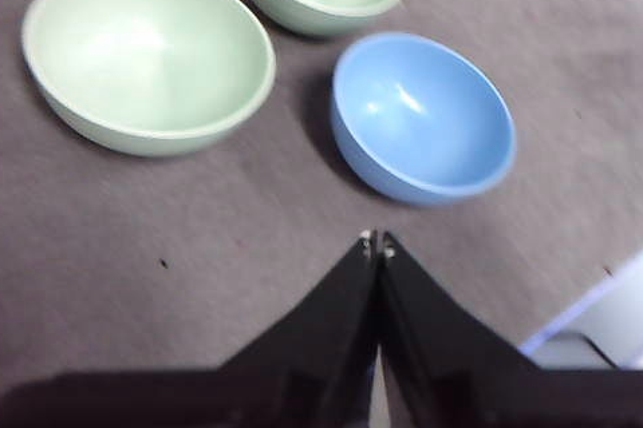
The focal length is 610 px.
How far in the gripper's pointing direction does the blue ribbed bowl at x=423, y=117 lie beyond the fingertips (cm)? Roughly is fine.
Close to 34cm.

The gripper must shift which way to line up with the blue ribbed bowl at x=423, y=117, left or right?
Right for the blue ribbed bowl at x=423, y=117.

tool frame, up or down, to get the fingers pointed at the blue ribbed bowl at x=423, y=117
Move down.

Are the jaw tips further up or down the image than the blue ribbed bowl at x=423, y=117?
In the image, the jaw tips appear further down.

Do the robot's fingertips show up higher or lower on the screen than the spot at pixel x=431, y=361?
In the shot, the robot's fingertips appear higher than the spot at pixel x=431, y=361.

